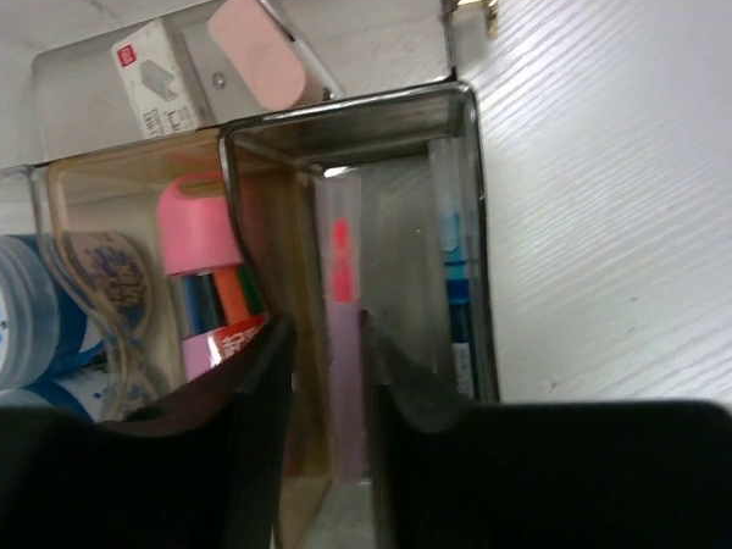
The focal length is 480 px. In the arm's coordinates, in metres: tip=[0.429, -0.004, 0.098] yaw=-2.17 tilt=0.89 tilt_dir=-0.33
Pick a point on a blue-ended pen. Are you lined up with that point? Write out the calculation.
Blue-ended pen: pixel (443, 149)
Spot straight below the gripper: (380, 299)
Gap right in the picture ~ 0.029 m
Gap up in the picture ~ 0.062 m
Picture right, in the arm's axes = (cos(yaw), sin(yaw)) = (cos(-2.17), sin(-2.17)) = (-0.564, -0.826)
Picture up, in the arm's axes = (-sin(yaw), cos(yaw)) = (0.826, -0.564)
Move = gap right * picture right + gap up * picture up = 0.029 * (-0.564, -0.826) + 0.062 * (0.826, -0.564) = (0.035, -0.059) m
New position = tip + move = (0.429, -0.004) + (0.035, -0.059) = (0.464, -0.063) m
Distance to move = sqrt(0.035**2 + (-0.059)**2) = 0.069 m
Lined up (within 0.02 m)? 0.069 >= 0.02, so no
